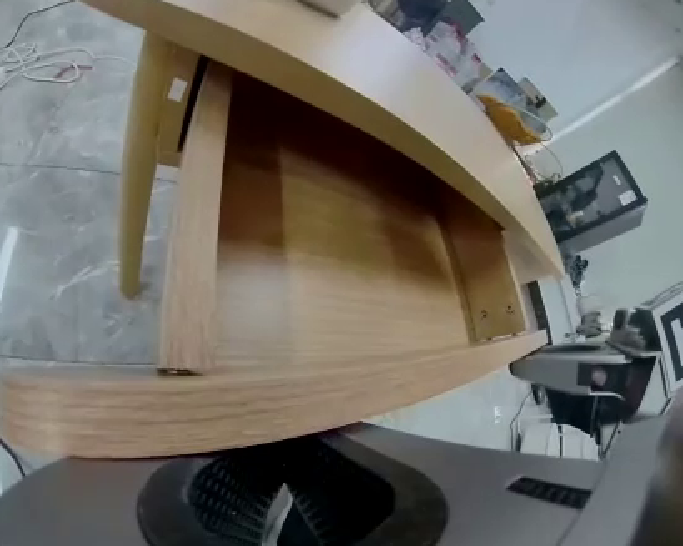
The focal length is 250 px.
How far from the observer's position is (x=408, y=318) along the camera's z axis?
0.799 feet

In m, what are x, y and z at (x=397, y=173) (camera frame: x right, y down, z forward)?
(0.076, -0.129, 0.324)

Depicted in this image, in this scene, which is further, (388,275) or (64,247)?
(64,247)

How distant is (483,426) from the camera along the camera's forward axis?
974 millimetres

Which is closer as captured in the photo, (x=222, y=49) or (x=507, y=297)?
(x=222, y=49)

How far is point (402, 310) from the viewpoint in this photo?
241mm

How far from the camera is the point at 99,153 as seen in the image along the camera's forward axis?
37.9 centimetres

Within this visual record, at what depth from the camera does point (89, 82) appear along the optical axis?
38.9cm

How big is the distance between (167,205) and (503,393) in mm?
1642

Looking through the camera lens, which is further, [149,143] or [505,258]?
[505,258]

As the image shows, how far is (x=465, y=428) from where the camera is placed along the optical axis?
0.877 metres

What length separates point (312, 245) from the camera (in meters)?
0.195

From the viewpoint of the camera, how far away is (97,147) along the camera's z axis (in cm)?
38.0

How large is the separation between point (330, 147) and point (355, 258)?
12.4cm

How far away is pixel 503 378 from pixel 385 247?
55.94 inches

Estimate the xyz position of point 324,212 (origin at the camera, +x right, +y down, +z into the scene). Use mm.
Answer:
(-14, -53, 214)

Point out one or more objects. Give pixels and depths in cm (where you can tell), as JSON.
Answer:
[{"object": "drawer", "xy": [300, 257], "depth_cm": 18.4}, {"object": "coffee table", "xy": [300, 40]}]

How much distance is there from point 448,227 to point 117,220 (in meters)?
0.599
